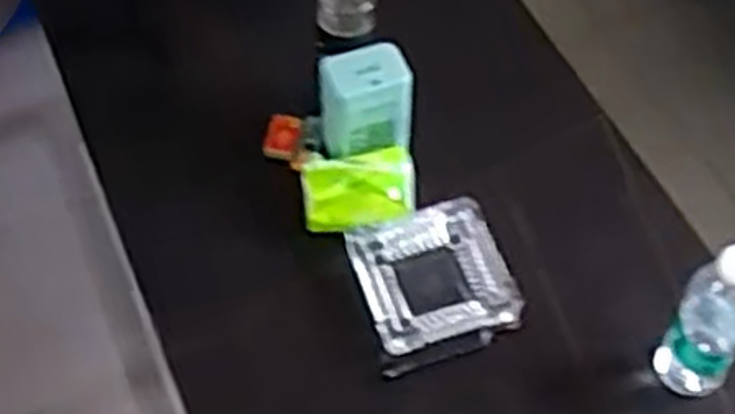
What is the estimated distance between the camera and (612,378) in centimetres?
110.0

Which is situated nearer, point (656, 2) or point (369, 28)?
point (369, 28)

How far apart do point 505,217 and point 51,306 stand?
0.800 metres

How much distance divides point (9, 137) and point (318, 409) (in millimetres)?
1032

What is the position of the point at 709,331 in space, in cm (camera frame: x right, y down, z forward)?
(33.7, 12.3, 105.5)

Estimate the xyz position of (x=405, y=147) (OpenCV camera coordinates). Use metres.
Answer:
(0.043, -0.068, 1.211)

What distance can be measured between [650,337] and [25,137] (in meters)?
1.185

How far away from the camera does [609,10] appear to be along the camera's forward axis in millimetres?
2220

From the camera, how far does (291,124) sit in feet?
4.253

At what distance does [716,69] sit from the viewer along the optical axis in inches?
83.40

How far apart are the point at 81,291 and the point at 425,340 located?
735 millimetres

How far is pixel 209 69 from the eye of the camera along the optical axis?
1.620 m

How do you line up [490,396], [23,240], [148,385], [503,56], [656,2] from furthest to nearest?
[656,2] > [23,240] > [148,385] > [503,56] > [490,396]

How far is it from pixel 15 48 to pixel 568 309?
49.53 inches

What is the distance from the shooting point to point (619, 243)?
3.799ft

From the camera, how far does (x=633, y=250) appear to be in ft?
3.774

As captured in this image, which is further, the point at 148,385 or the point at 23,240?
the point at 23,240

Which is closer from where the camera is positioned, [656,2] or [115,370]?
[115,370]

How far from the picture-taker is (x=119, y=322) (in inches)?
62.63

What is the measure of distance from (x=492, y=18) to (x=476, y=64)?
0.062 metres

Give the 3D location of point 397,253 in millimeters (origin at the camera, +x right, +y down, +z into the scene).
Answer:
(33, 53, 1188)

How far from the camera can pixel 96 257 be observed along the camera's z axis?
1.654m

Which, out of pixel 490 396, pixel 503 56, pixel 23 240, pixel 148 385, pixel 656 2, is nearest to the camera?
pixel 490 396
